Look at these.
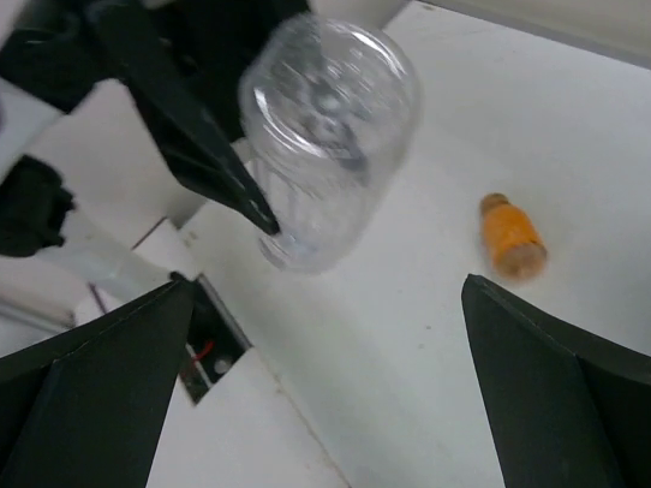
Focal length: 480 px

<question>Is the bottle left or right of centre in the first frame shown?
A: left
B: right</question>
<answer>B</answer>
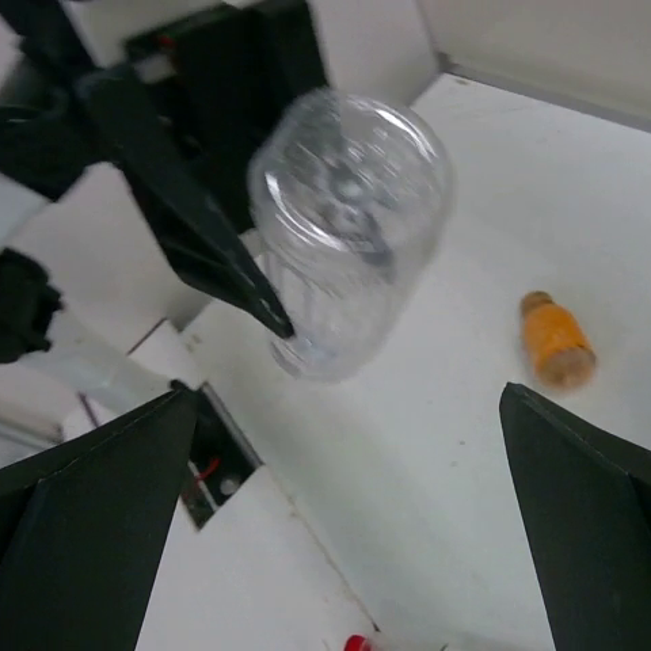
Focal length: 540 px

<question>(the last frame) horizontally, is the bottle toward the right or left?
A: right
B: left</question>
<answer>A</answer>
